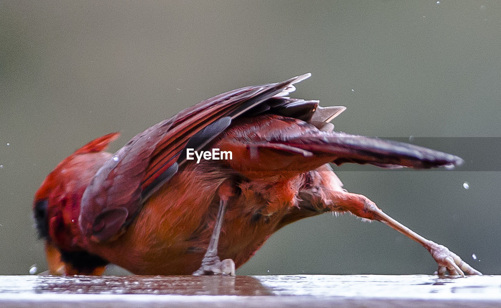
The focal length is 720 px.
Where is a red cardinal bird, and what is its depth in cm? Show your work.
Position in the image: (214, 188)
Endpoints: (36, 218), (457, 158)
Size in pixels = √((457 - 36)² + (218 - 158)²) = 425 px
Actual size ≈ 15.5 cm
Distance from the camera = focal length × actual size / size in pixels = 720 × 15.5 / 425 = 26.3 cm
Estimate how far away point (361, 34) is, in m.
0.29
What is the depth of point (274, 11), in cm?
29.2
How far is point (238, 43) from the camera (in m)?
0.30
